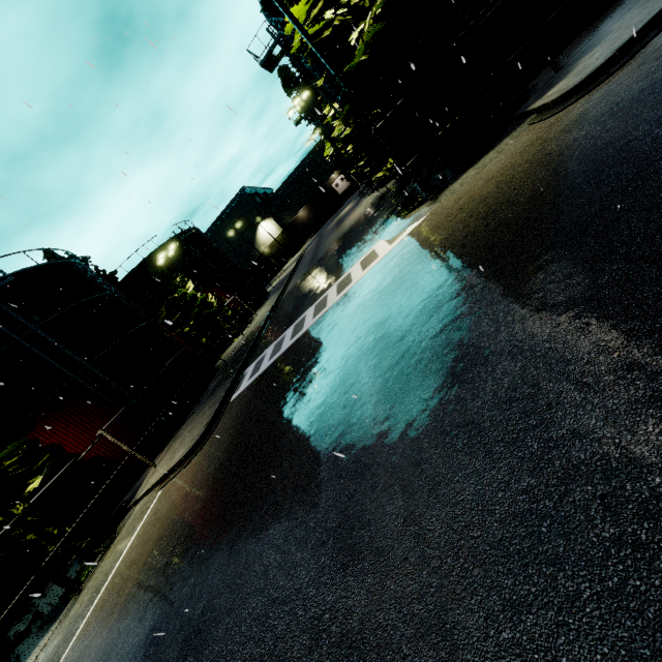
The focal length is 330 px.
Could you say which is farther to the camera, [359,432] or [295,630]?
[359,432]

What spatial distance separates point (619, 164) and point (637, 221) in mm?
1783

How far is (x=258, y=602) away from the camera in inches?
168

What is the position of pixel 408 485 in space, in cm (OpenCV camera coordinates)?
(87, 175, 375)

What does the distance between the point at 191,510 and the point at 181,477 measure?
3.63 metres

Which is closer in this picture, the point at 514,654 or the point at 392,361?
the point at 514,654

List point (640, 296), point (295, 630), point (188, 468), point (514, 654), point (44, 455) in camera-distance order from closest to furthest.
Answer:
point (514, 654)
point (640, 296)
point (295, 630)
point (188, 468)
point (44, 455)

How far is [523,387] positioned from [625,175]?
3.74 metres

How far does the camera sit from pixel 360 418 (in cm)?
550

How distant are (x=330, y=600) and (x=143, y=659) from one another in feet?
14.3

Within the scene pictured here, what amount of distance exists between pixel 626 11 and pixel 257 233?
208 feet

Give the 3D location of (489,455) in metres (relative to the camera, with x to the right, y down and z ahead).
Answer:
(1.55, 1.22, 3.24)

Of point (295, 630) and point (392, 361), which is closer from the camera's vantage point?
point (295, 630)

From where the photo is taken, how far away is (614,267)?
146 inches

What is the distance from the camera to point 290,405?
27.7 ft

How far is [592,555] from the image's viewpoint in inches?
85.6

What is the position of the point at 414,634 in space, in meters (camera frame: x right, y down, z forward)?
(0.66, 2.42, 2.64)

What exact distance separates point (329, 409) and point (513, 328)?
12.2 ft

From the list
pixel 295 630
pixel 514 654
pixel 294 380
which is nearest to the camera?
pixel 514 654

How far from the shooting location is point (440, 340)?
210 inches

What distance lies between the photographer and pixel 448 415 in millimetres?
4039

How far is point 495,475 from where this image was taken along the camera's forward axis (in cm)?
305

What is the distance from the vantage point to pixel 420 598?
2.80 m
